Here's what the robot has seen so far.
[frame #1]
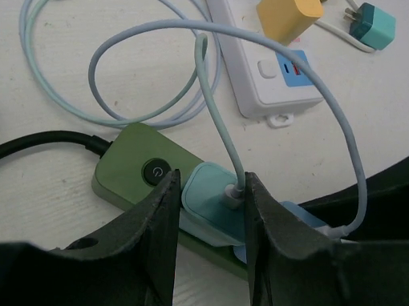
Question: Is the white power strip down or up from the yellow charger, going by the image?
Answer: down

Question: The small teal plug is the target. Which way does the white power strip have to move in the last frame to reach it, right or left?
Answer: right

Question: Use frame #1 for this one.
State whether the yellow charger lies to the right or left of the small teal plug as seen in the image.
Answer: left

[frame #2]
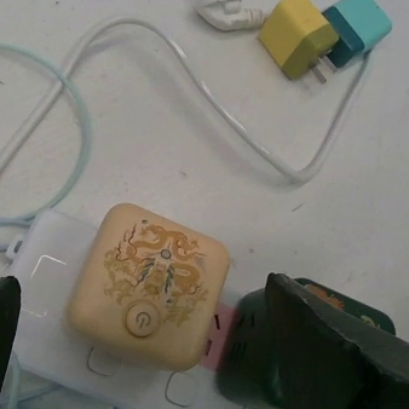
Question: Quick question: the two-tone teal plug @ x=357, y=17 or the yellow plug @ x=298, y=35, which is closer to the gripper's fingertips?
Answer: the yellow plug

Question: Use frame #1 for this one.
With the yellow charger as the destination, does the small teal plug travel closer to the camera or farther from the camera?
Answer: closer

